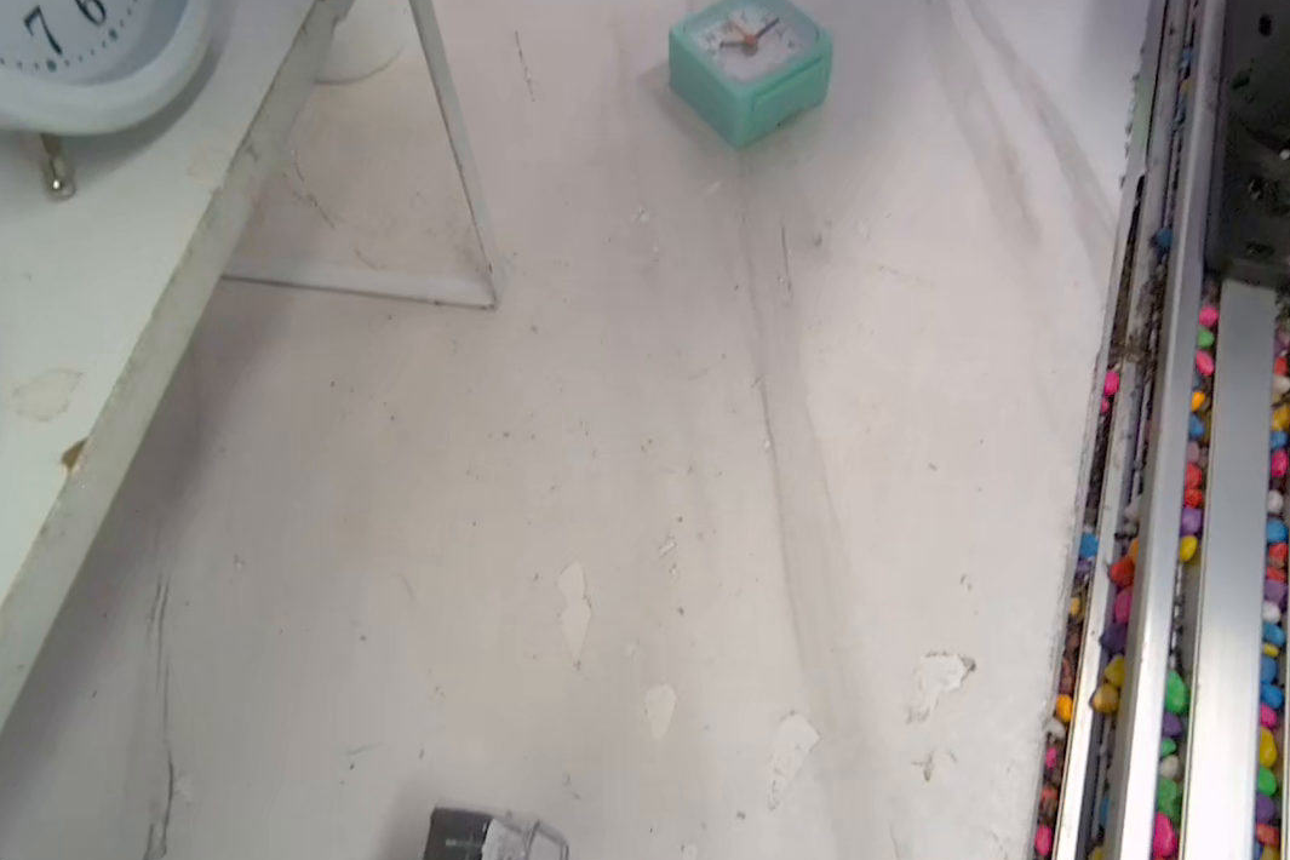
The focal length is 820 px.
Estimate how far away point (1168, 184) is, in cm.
39.0
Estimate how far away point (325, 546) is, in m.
0.32
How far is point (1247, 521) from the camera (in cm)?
31.3
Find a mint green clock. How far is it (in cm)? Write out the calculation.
Pixel: (746, 52)
Endpoints: (685, 100), (816, 24)
Span in pixels = √((816 − 685)² + (100 − 24)²) = 151 px
Real span ≈ 7.2 cm
Distance from the camera = focal length × real span ÷ span in pixels = 820 × 7.2 ÷ 151 = 39.1 cm
